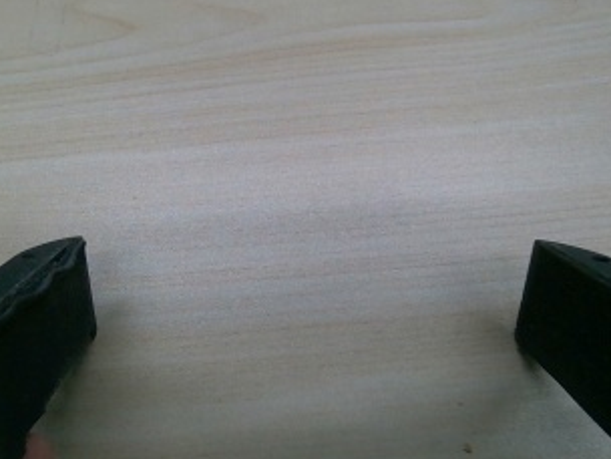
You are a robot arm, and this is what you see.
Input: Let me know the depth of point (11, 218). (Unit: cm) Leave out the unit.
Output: 10.5
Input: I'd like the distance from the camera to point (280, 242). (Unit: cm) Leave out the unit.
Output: 10.7
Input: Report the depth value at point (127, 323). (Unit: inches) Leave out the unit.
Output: 3.8
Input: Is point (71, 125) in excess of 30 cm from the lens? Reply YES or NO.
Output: NO
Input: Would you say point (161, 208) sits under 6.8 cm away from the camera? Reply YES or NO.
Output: NO
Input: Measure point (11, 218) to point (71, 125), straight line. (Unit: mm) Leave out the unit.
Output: 31
